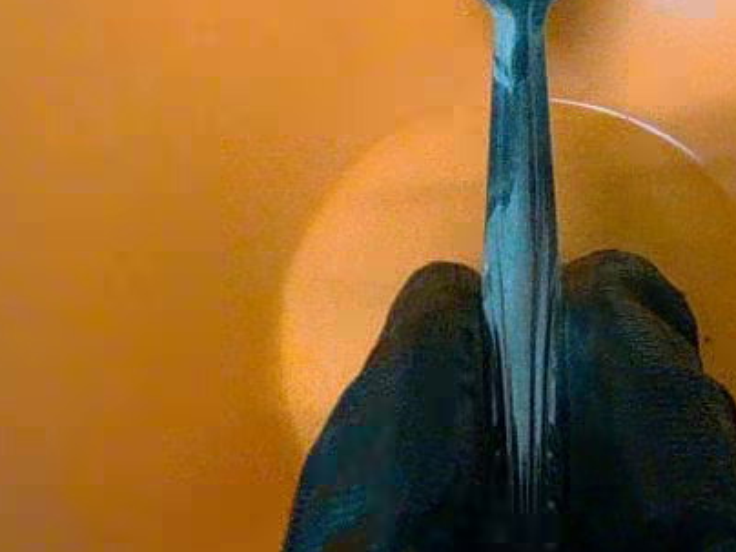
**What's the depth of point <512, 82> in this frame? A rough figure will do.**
0.10 m

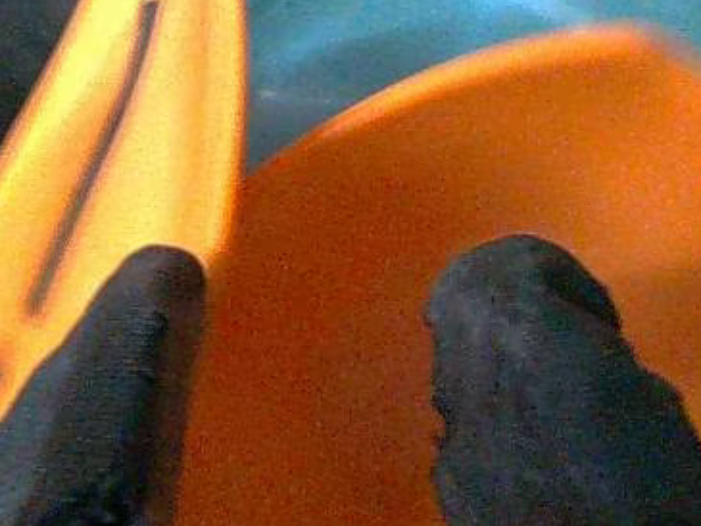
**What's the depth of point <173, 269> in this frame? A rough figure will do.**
0.09 m

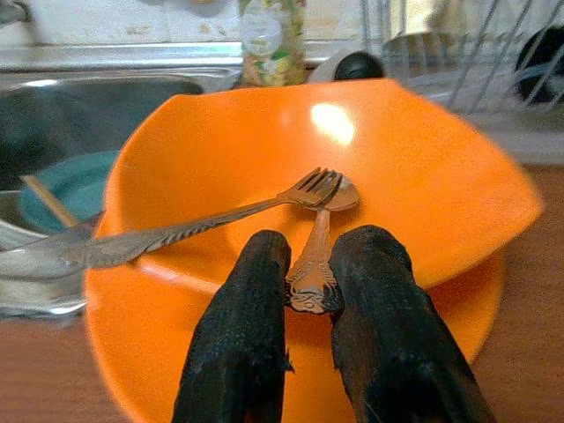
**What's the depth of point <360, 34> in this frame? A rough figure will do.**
0.51 m

